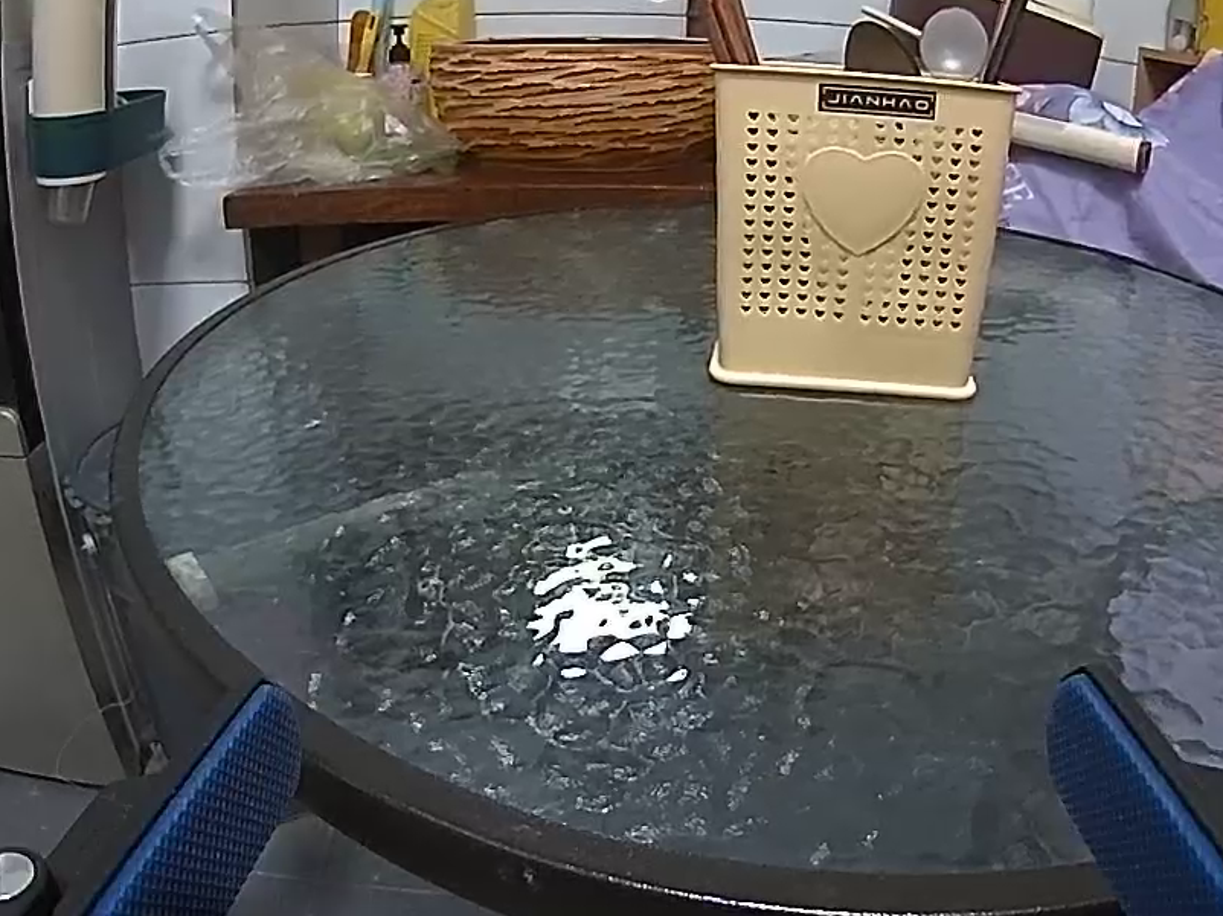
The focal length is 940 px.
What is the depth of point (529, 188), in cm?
94.5
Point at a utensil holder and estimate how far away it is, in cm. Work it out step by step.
Pixel: (860, 191)
Opposite edges: (717, 221), (995, 241)
Span in the image = sqrt((995 - 717)^2 + (241 - 221)^2) = 279 px
Real span ≈ 13.2 cm
Distance from the camera = focal length * real span / span in the image = 940 * 13.2 / 279 = 44.5 cm
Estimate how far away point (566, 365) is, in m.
0.49
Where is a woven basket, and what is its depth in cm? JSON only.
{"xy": [581, 101], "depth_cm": 94.4}
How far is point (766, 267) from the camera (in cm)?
44.2
